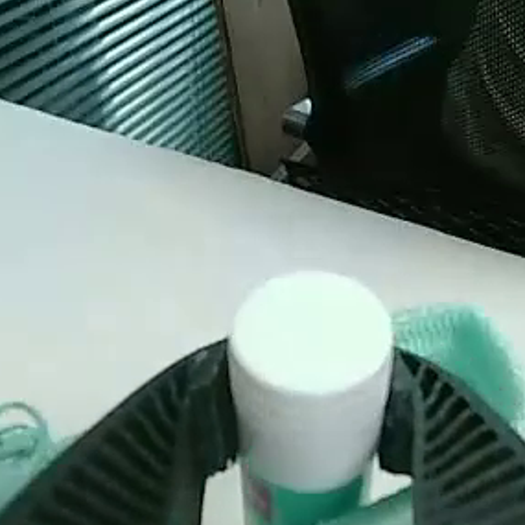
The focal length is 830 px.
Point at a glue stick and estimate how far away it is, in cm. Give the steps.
Pixel: (312, 330)
Edges: (237, 412), (385, 397)
Size in pixels = sqrt((385 - 237)^2 + (412 - 397)^2) = 149 px
True size ≈ 2.2 cm
Distance = focal length * true size / size in pixels = 830 * 2.2 / 149 = 12.3 cm
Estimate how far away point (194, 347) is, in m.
0.43
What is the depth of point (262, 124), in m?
1.25
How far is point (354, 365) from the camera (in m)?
0.12
